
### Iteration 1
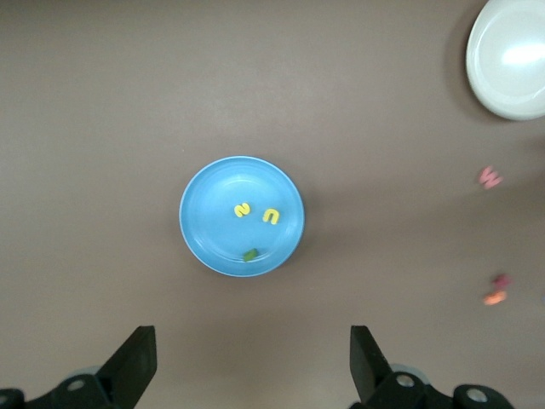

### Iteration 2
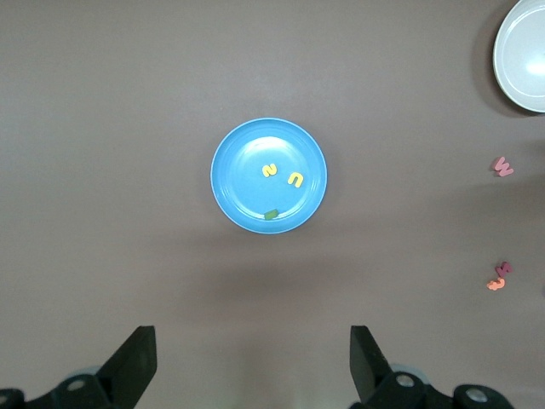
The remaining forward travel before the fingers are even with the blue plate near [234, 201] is 0.423 m.
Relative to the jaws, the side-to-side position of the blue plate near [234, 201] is 0.062 m to the left.
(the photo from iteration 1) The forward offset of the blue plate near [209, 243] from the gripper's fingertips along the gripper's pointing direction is 0.383 m.
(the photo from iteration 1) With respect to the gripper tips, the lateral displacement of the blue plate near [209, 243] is 0.099 m to the left.
